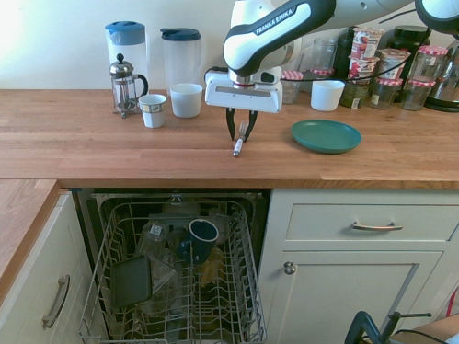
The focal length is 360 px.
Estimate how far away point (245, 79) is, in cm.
87.0
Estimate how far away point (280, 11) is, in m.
0.633
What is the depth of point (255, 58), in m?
0.707
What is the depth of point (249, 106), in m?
0.933
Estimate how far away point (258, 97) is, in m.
0.911
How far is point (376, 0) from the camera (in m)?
0.554
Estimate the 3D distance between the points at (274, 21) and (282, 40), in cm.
3.5
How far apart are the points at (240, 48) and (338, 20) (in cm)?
18.5
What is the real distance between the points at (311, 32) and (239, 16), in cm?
22.6
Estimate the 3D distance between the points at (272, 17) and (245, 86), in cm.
24.8
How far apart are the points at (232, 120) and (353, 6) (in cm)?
43.9
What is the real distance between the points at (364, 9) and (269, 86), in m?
0.317
